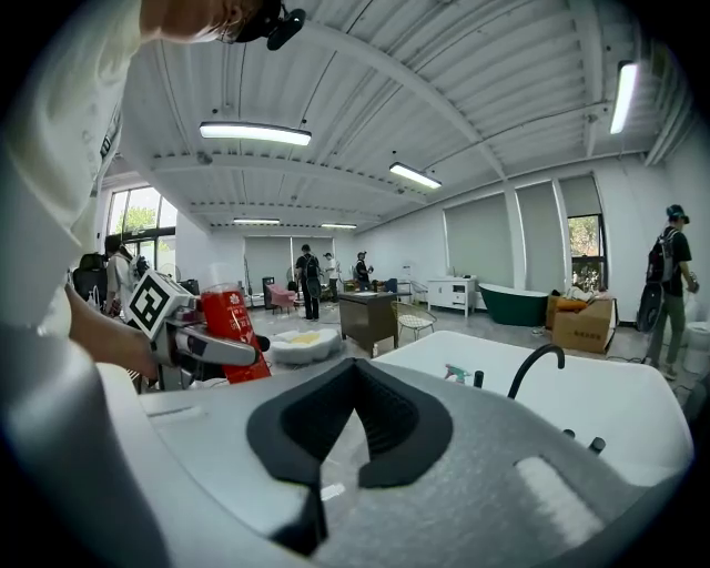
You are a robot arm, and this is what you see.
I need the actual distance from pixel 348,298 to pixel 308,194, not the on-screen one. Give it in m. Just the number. 2.53
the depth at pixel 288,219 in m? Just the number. 4.36
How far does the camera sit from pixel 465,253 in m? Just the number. 3.21
